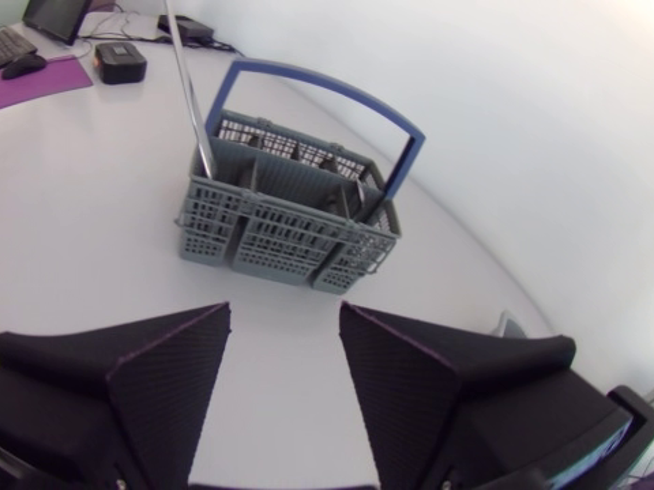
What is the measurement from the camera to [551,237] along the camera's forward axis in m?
0.591

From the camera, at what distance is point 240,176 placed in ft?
1.058

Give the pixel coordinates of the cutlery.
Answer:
[185, 79]

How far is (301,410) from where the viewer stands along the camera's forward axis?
270 mm

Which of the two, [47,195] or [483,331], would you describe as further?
[483,331]

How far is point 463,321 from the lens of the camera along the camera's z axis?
47.1cm

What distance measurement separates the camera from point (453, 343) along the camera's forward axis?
68 millimetres

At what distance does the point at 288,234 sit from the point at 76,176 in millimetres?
302

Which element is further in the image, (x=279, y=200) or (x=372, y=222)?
(x=372, y=222)

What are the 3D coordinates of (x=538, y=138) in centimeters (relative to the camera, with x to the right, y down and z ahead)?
(47.3, -22.1, 53.4)

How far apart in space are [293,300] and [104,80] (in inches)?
23.39

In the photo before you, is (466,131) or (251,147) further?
(466,131)

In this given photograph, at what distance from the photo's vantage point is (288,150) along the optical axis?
14.97 inches

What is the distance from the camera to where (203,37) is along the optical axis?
0.832 meters

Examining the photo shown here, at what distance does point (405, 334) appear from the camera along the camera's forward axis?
77 millimetres

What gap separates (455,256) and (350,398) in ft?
1.306

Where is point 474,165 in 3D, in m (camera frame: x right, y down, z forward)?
(0.348, -0.178, 0.647)

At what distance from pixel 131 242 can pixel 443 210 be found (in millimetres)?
652
